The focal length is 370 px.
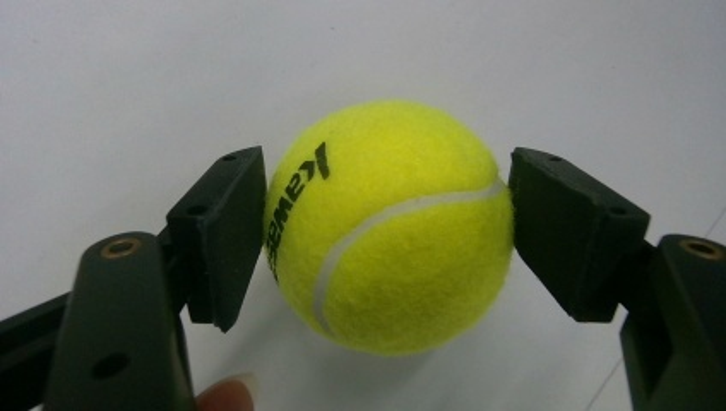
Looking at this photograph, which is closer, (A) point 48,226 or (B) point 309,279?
(B) point 309,279

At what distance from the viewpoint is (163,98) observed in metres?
0.154

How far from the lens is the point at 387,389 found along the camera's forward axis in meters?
0.134

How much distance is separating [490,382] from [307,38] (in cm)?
16.5

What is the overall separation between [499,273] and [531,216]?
21 millimetres

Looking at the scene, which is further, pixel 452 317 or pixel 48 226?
pixel 48 226

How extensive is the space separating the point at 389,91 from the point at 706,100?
0.555 feet

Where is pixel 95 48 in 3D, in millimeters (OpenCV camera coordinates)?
(-115, -67, 157)

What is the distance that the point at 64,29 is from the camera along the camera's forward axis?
0.159 meters

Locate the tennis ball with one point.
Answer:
(389,226)

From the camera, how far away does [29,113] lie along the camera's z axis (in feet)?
0.480

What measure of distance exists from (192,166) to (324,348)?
0.286 ft

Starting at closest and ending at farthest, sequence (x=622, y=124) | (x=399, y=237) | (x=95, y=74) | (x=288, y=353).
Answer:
(x=399, y=237) → (x=288, y=353) → (x=95, y=74) → (x=622, y=124)

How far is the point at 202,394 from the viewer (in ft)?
0.393

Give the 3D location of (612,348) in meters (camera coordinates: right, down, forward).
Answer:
(0.101, 0.058, 0.149)

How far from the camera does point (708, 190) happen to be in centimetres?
17.7

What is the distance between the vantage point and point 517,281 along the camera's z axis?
152 mm

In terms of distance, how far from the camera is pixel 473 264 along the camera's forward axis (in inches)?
2.91
